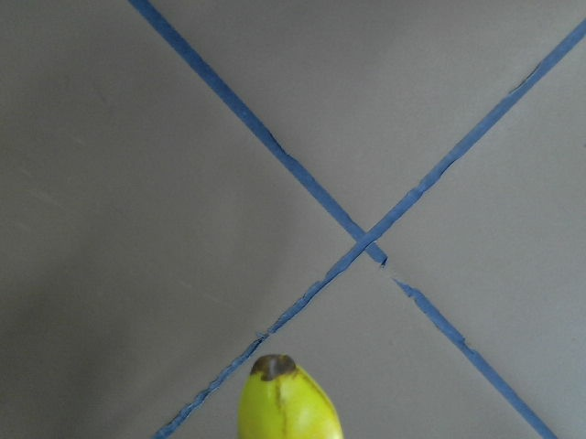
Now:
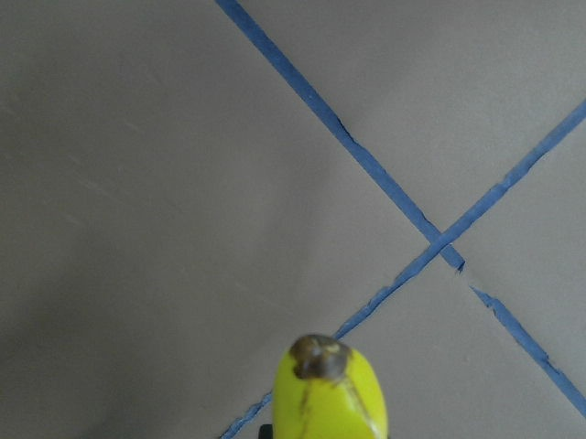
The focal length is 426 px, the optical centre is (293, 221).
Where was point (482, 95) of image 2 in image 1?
[397, 111]
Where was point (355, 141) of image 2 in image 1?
[286, 152]
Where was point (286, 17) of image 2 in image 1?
[219, 43]
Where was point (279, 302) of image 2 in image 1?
[222, 298]
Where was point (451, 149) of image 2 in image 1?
[372, 158]
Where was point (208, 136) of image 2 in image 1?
[151, 150]
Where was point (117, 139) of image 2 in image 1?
[67, 153]
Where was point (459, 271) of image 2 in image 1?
[382, 265]
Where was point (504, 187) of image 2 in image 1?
[420, 191]
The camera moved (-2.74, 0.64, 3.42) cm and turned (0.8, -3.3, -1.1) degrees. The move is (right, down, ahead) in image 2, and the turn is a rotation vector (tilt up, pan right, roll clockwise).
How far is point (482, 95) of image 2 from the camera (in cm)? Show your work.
In image 1: (397, 111)
Lens distortion: small
Without the rotation = (397, 111) rotated by (-0.8, 3.3, 1.1) degrees = (425, 118)
Parallax in x = 425 − 482 = -57 px
Pixels from centre = 425 − 293 = 132 px
Depth = (focal length × move right − pixels from centre × move ahead) / parallax = (426 × (-2.74) − 132 × 3.42) / (-57) = (-1167.24 − 451.44) / (-57) = -1618.68 / (-57) = 28.4 cm
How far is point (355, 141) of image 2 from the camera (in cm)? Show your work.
In image 1: (286, 152)
Lens distortion: small
Without the rotation = (286, 152) rotated by (-0.8, 3.3, 1.1) degrees = (312, 158)
Parallax in x = 312 − 355 = -43 px
Pixels from centre = 312 − 293 = 19 px
Depth = (focal length × move right − pixels from centre × move ahead) / parallax = (426 × (-2.74) − 19 × 3.42) / (-43) = (-1167.24 − 64.98) / (-43) = -1232.22 / (-43) = 28.7 cm
